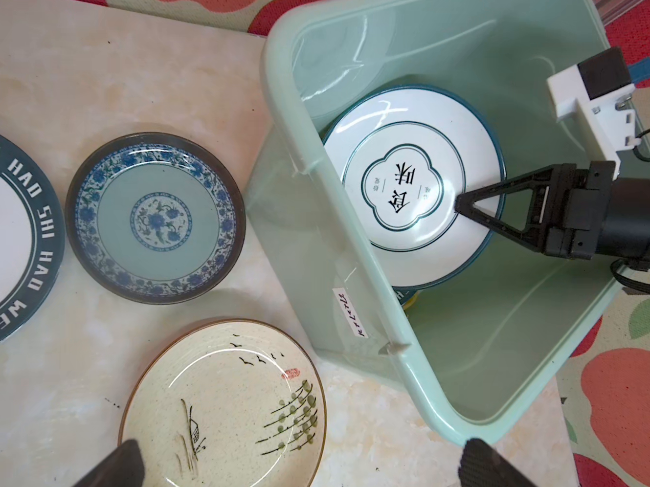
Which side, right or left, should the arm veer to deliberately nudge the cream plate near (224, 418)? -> Left.
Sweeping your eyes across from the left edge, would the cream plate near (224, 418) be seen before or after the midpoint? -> Before.
